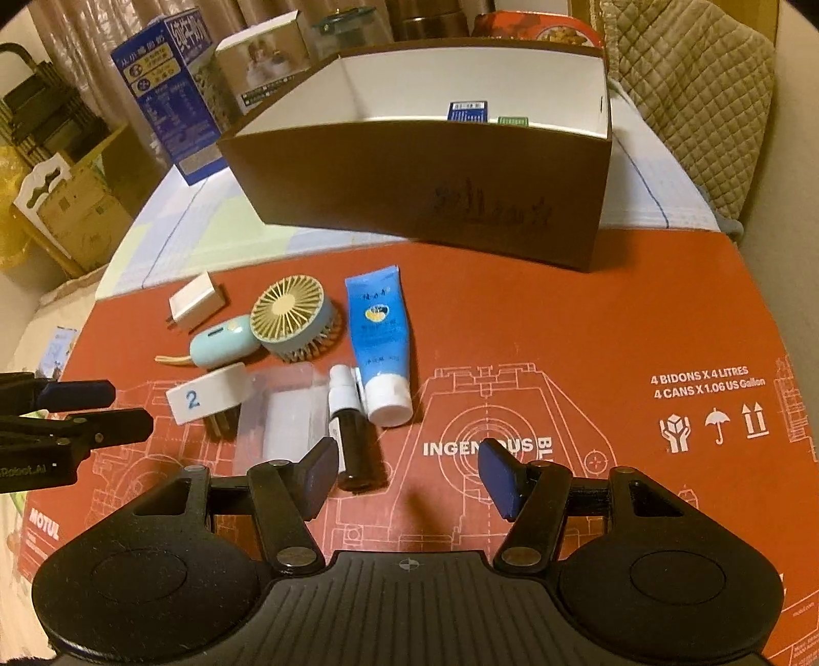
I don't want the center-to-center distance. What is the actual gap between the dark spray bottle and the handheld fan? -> 28 mm
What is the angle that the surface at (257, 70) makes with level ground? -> 89°
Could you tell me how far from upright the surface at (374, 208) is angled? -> 2°
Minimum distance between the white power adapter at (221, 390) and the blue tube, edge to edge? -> 75 mm
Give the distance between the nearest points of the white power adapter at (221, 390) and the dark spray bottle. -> 56 mm
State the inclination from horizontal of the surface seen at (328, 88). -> 89°
